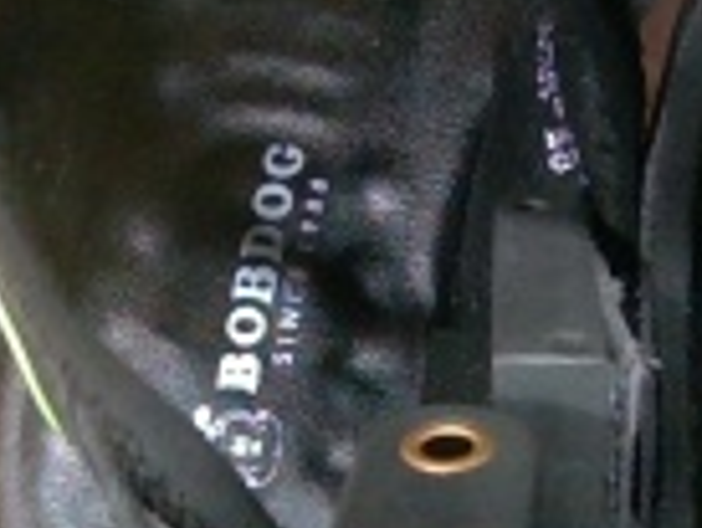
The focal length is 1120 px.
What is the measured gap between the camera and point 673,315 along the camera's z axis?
0.092 meters

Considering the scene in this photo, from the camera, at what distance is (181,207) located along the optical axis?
5.81 inches

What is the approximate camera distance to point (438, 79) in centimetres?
13.8

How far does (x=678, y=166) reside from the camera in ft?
0.295

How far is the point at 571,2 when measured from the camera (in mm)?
98

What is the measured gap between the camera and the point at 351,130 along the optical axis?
146 millimetres

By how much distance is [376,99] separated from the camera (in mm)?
144

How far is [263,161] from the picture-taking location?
148 millimetres

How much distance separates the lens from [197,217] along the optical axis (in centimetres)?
14.8
